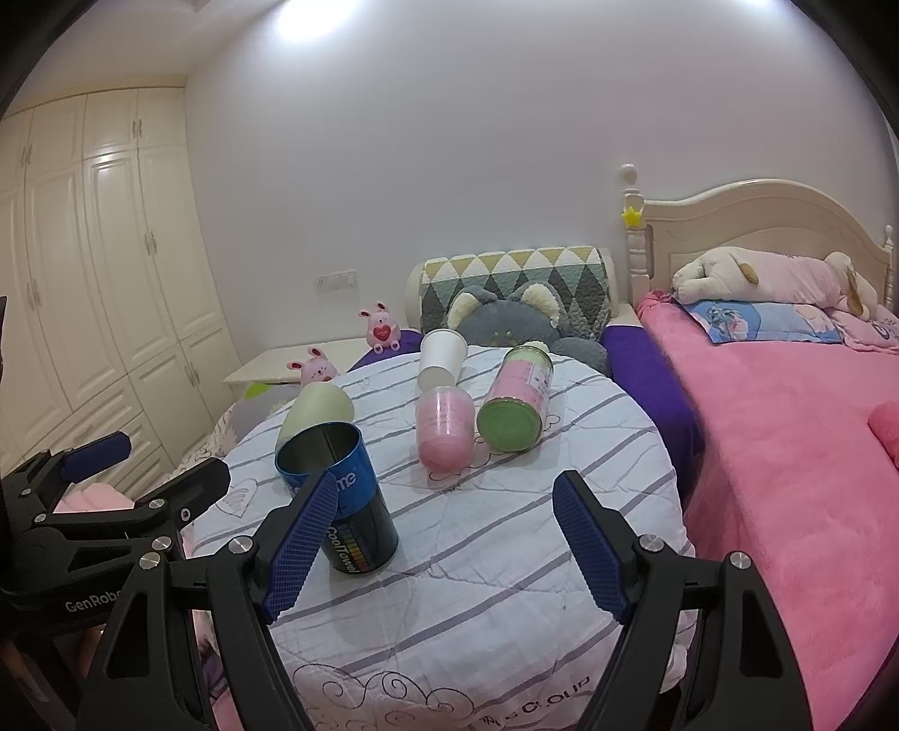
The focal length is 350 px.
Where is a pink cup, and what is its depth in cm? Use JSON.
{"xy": [444, 409], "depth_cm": 33.5}
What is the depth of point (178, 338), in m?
1.54
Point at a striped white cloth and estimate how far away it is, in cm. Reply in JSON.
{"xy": [478, 628], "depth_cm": 18.4}
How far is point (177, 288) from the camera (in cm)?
149.6
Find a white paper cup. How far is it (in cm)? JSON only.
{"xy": [444, 348], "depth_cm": 48.3}
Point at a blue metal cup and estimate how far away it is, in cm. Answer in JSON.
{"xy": [360, 539], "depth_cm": 22.4}
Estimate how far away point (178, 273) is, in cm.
148.6
